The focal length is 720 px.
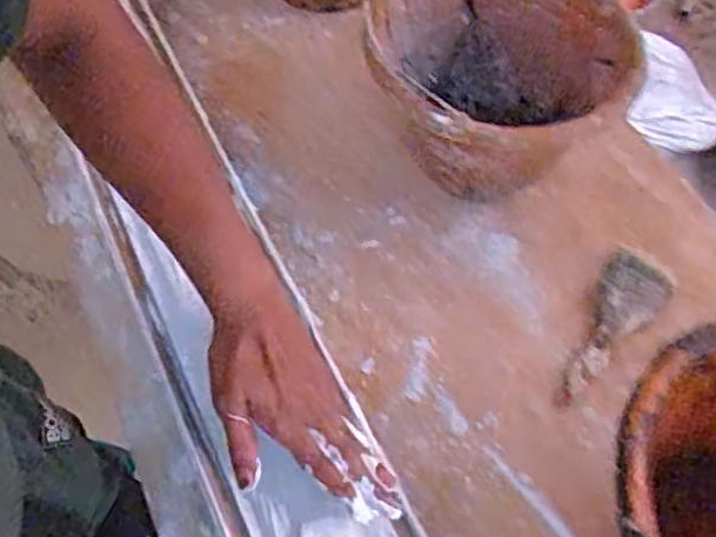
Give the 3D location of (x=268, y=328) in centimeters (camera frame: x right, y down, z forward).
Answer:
(-6.7, 4.5, 54.3)

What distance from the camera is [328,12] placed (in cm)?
85.3

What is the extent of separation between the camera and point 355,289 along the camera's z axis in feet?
2.256

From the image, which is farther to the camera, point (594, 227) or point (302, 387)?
point (594, 227)

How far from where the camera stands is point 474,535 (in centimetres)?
58.1

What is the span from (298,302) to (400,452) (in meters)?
0.153

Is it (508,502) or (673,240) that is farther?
(673,240)

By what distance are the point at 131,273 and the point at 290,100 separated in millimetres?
274

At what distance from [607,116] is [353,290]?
27.7 cm

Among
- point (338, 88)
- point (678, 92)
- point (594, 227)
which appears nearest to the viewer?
point (594, 227)

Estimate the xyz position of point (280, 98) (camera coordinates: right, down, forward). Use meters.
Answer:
(-0.086, -0.191, 0.797)

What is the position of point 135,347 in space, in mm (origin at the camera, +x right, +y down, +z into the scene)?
(-205, 72, 676)

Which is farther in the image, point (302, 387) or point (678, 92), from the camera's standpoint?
point (678, 92)

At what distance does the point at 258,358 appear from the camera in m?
0.528

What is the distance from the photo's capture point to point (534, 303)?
674 millimetres

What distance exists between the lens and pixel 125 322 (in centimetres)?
68.4

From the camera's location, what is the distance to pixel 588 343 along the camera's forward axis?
647mm

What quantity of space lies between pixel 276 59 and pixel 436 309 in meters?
0.380

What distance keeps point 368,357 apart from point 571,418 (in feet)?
0.602

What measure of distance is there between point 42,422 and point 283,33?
538mm

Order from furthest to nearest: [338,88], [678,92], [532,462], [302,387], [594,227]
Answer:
[678,92], [338,88], [594,227], [532,462], [302,387]

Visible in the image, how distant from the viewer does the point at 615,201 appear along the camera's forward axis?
0.757m

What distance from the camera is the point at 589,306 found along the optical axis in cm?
66.5
